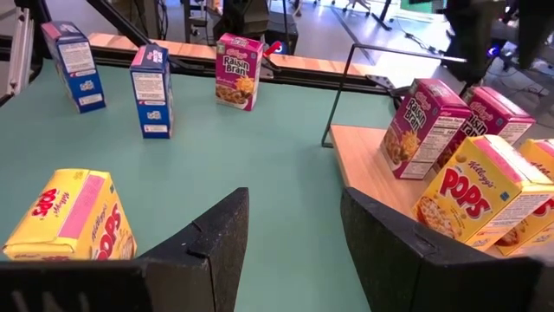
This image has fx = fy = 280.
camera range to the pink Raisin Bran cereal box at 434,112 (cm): 33.0
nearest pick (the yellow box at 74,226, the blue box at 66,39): yellow box
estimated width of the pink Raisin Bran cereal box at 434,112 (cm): 7.8
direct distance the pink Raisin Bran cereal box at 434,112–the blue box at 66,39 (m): 0.506
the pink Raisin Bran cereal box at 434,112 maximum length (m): 0.127
